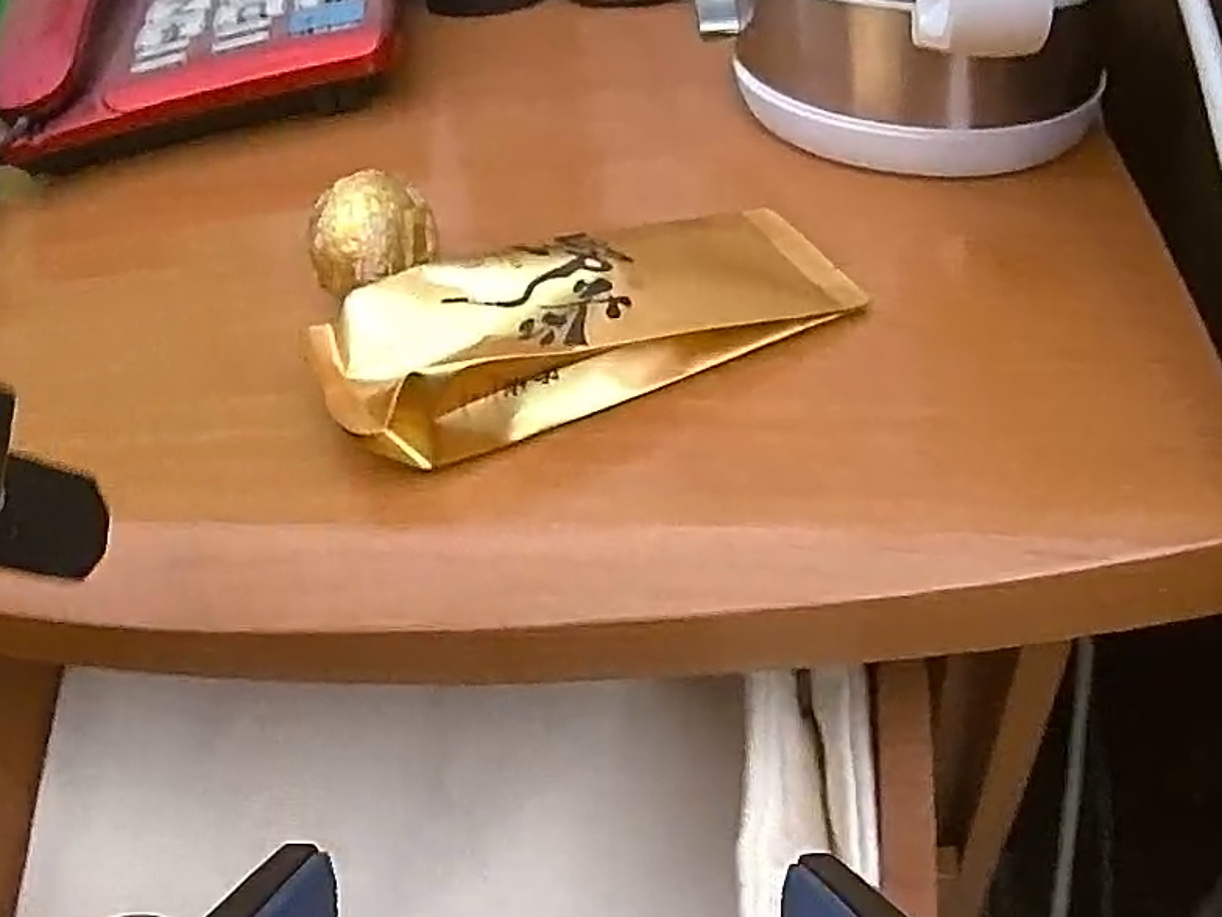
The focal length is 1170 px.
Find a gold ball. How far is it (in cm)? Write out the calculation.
Position in the image: (373, 231)
Endpoints: (309, 253), (424, 201)
Apparent span = √((424 − 309)² + (253 − 201)²) = 126 px
Physical span ≈ 3.5 cm
Distance = focal length × physical span ÷ apparent span = 1170 × 3.5 ÷ 126 = 32.5 cm
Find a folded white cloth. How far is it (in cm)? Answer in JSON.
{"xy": [776, 805], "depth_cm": 30.7}
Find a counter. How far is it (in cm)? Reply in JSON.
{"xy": [864, 512], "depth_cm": 25.5}
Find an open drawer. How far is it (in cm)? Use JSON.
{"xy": [396, 889], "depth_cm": 37.4}
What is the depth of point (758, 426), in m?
0.28
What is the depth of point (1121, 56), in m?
0.33
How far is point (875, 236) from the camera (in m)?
0.32
